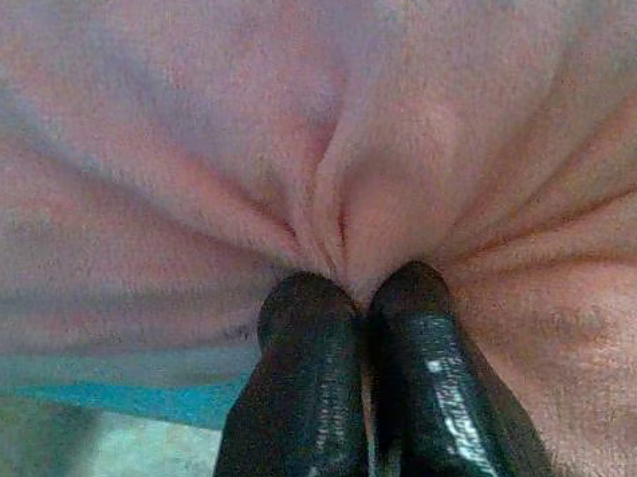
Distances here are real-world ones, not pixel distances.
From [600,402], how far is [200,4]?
0.09 metres

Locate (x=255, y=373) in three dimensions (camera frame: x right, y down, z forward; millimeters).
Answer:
(-8, 17, 68)

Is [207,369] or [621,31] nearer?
[621,31]

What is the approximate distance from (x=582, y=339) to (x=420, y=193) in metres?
0.04

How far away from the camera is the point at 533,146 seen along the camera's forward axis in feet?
0.28

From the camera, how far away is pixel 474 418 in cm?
6.0

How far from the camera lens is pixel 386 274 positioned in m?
0.09

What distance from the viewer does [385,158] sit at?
0.08 meters

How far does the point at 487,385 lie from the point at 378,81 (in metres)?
0.04

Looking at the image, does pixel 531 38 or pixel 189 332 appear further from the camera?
pixel 189 332

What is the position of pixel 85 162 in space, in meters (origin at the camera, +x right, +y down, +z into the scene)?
(-0.038, -0.012, 0.088)

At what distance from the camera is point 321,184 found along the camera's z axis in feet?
0.27

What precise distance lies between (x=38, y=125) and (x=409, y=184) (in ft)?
0.20

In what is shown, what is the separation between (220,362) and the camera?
0.352 ft

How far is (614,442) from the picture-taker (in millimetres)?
87

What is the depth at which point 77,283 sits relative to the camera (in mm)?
97

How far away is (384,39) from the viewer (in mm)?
71

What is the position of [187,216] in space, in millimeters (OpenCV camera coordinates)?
(-22, -4, 89)

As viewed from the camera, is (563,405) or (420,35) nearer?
(420,35)

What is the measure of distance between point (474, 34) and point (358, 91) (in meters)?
0.02

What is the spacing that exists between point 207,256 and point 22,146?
0.04 m
